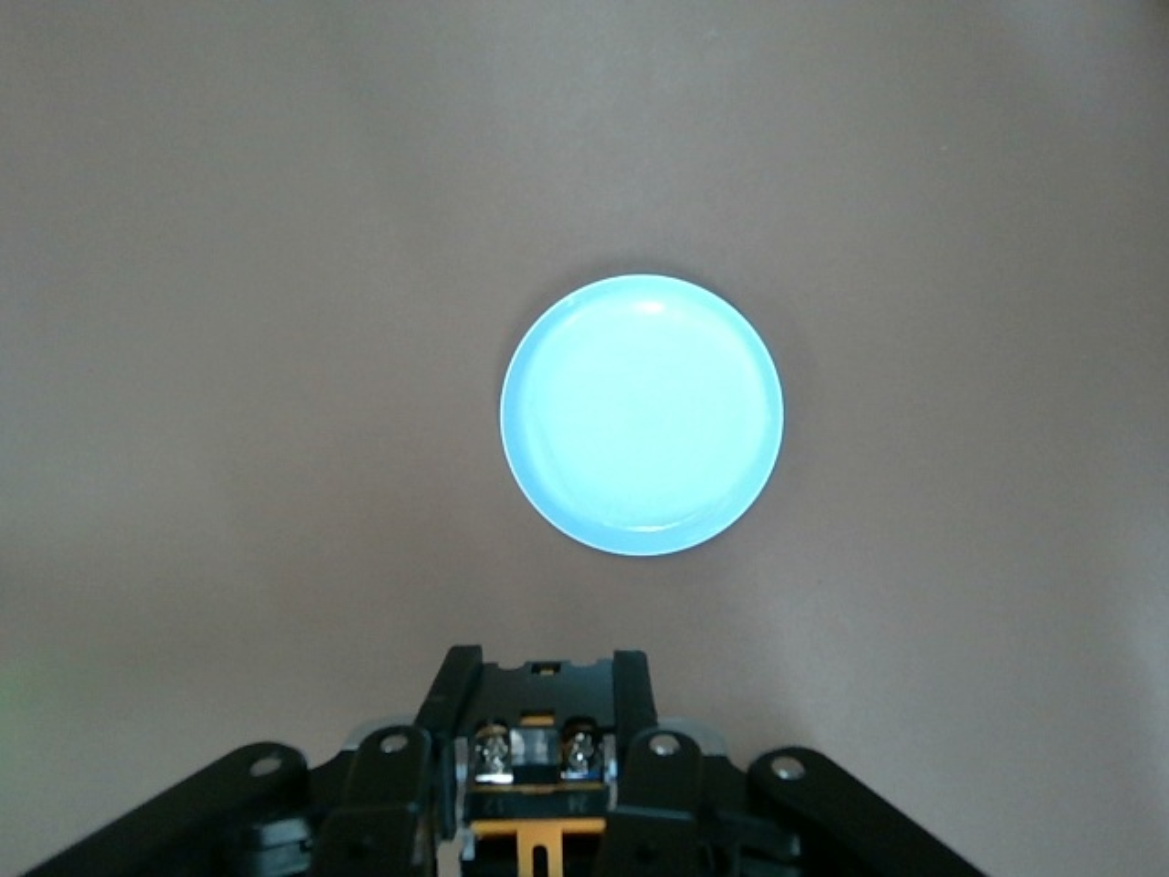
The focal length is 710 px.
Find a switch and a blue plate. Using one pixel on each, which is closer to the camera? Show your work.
Switch: pixel (541, 753), depth ≈ 13.1 cm
Blue plate: pixel (642, 415), depth ≈ 48.1 cm
Comparison: 13.1 < 48.1
Closer: switch
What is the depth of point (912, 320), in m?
0.463
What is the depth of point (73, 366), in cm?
50.8
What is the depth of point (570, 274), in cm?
47.4
